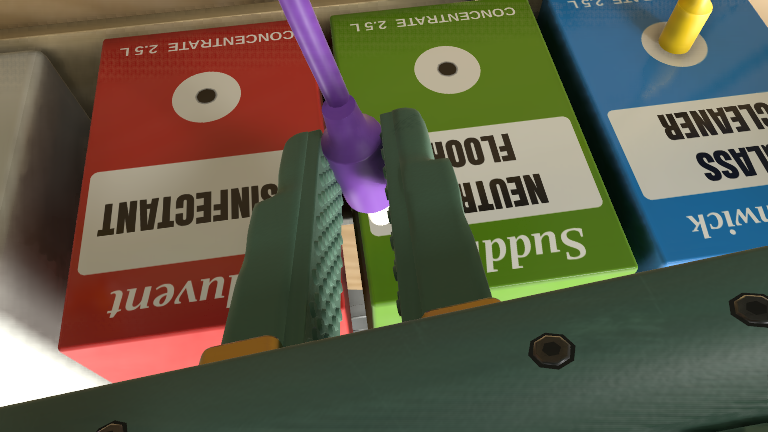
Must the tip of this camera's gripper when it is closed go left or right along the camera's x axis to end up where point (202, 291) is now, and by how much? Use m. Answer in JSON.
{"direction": "left", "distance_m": 0.066}

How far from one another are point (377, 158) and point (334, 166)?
1.1 cm

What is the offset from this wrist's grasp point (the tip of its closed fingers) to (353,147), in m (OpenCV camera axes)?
(-0.001, 0.001, -0.016)

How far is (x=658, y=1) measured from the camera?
30.9 cm

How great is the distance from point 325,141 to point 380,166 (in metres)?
0.015

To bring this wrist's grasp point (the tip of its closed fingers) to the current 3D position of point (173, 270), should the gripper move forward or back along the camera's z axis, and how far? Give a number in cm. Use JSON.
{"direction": "forward", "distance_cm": 7.7}

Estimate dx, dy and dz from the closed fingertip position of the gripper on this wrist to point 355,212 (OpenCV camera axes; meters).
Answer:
(-0.008, 0.015, 0.137)

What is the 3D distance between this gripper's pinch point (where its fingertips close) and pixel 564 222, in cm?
12.2

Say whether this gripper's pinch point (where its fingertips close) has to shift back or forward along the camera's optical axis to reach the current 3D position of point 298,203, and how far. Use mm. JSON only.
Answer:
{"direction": "back", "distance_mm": 33}

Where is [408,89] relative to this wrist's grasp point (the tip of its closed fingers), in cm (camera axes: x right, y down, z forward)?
(1.9, -4.5, 12.6)

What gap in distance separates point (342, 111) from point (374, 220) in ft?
0.158

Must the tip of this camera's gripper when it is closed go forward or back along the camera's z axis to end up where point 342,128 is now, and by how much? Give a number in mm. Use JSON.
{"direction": "back", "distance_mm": 21}

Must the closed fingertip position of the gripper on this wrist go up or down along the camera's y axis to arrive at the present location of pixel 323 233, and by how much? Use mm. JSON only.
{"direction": "down", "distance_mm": 21}

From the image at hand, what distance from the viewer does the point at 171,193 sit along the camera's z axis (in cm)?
24.7

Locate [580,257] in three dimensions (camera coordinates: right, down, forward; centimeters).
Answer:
(8.0, 1.7, 23.1)

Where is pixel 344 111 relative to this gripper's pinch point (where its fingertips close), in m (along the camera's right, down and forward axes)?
(-0.003, -0.007, -0.023)

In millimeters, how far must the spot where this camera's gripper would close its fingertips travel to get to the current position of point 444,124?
123

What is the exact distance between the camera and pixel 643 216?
9.50 inches

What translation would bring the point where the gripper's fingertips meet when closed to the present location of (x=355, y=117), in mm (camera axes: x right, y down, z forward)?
(0, -6, -21)

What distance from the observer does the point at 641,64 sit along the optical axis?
0.285 meters
